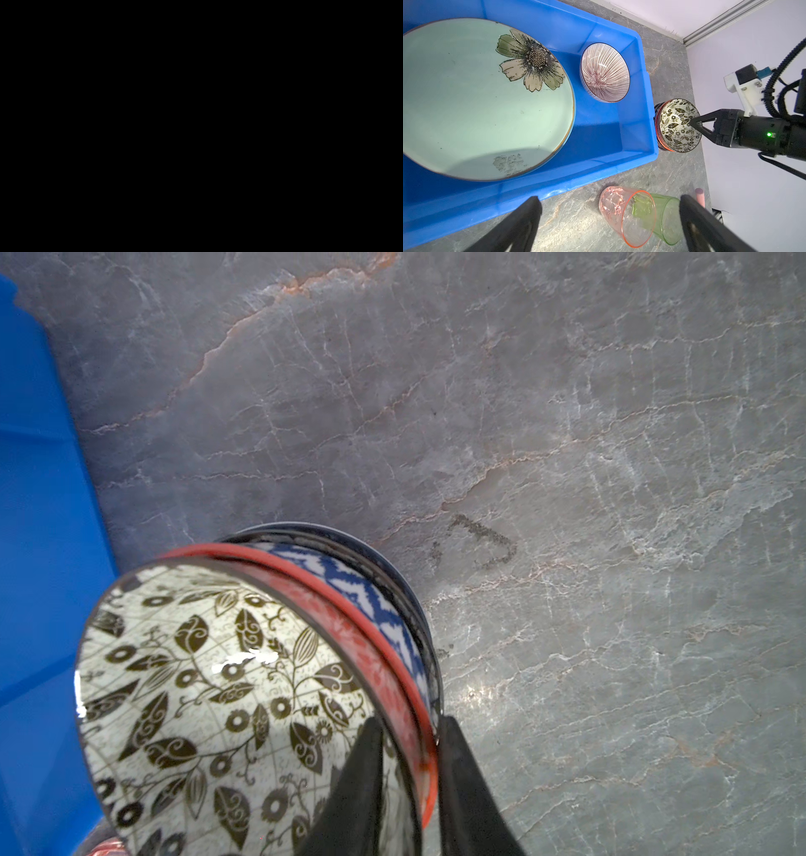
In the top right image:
What's the camera's distance to the pale green flower plate at <479, 98> (m)? 0.187 m.
distance left right from fingers to the pale green flower plate at <479, 98> (m)? 0.167 m to the left.
Vertical misalignment, gripper frame, to the pale green flower plate at <479, 98>: how much and which way (m)? 0.032 m up.
